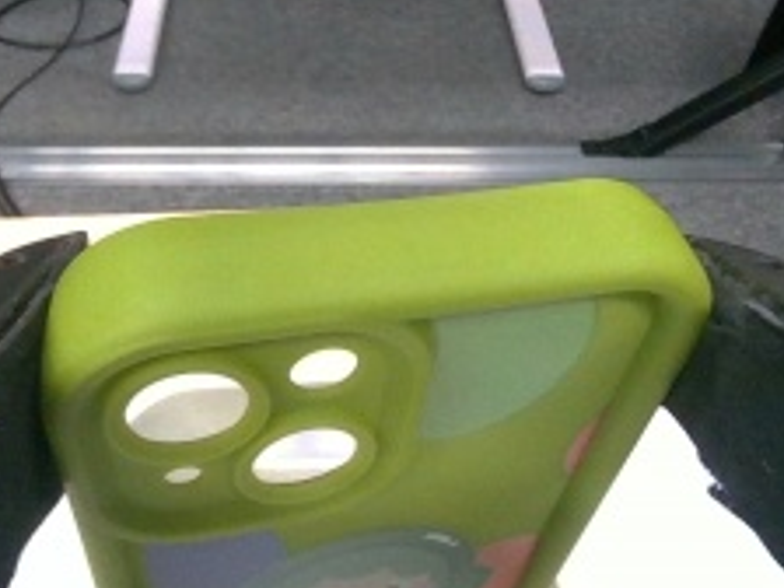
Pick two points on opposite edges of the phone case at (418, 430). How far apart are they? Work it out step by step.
Physical size ≈ 6.8 cm
Endpoints: (61, 464), (653, 409)
Apparent size = sqrt((653 - 61)^2 + (464 - 409)^2) = 595 px
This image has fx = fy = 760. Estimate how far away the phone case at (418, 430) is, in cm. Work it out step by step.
Distance = focal length * physical size / apparent size = 760 * 6.8 / 595 = 8.7 cm
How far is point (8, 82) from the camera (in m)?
1.374
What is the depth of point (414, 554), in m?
0.110
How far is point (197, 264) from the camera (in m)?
0.074
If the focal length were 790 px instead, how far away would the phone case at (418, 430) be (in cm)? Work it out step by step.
Distance = focal length * physical size / apparent size = 790 * 6.8 / 595 = 9.0 cm
